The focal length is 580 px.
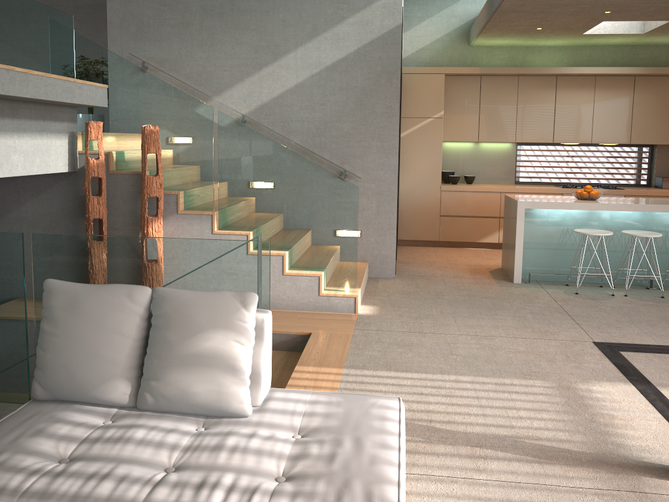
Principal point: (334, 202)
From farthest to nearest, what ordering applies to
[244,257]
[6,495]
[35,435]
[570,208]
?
[570,208]
[244,257]
[35,435]
[6,495]

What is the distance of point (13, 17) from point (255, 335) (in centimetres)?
325

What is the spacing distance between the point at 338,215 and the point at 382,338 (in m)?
1.19

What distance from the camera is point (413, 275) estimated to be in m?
6.58

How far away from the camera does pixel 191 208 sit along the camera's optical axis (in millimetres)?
5242

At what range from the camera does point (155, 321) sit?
94.8 inches

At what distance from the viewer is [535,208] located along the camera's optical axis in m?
6.17

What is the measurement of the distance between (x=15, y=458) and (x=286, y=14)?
206 inches

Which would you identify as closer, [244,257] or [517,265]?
[244,257]

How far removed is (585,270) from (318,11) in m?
4.06

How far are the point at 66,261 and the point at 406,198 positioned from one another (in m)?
5.80

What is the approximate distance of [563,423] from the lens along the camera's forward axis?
3.13m

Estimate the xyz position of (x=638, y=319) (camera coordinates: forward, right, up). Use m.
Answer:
(5.03, 2.65, -1.02)

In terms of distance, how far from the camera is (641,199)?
6634mm

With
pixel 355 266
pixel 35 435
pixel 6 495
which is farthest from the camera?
pixel 355 266

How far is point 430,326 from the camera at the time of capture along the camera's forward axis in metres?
4.75

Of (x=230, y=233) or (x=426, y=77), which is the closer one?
(x=230, y=233)

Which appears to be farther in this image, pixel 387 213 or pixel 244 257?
pixel 387 213

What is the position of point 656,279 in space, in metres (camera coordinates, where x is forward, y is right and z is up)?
(6.10, 3.41, -0.81)

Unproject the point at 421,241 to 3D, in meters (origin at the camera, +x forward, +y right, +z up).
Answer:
(8.46, 1.27, -0.57)

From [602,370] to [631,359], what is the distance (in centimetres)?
43

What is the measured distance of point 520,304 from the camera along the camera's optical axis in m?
5.46

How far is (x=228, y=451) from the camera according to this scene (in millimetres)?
2032
